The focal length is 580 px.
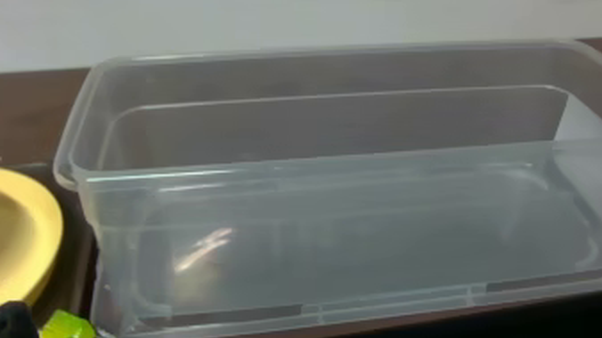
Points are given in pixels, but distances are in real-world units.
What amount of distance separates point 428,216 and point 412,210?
11 millimetres

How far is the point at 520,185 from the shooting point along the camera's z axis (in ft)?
0.96

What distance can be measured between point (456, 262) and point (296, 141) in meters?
0.13

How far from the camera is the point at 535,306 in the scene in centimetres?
26.0

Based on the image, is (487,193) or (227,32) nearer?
(487,193)

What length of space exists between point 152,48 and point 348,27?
0.21 m

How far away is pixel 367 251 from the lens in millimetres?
307

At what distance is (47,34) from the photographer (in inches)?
22.36

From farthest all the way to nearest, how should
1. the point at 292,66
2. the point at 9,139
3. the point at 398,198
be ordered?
the point at 9,139 > the point at 292,66 > the point at 398,198

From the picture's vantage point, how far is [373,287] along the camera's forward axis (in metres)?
0.32

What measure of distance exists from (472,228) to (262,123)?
0.14 metres

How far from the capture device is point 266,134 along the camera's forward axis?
0.38 metres

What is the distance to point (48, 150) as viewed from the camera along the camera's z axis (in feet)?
1.50

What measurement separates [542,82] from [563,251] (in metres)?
0.12

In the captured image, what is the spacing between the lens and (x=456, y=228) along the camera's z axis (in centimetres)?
30.8

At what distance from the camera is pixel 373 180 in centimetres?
27.2

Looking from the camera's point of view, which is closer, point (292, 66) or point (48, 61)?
point (292, 66)

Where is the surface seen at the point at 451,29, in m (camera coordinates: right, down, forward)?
(0.167, -0.156, 0.630)

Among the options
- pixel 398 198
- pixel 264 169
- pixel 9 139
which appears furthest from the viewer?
pixel 9 139

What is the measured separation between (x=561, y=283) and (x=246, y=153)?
20.5 cm

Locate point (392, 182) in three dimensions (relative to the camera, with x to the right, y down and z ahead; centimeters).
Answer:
(4.4, 0.6, 27.6)

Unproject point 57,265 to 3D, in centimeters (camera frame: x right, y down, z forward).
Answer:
(-14.0, 5.6, 33.9)

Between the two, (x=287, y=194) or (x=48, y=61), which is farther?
(x=48, y=61)
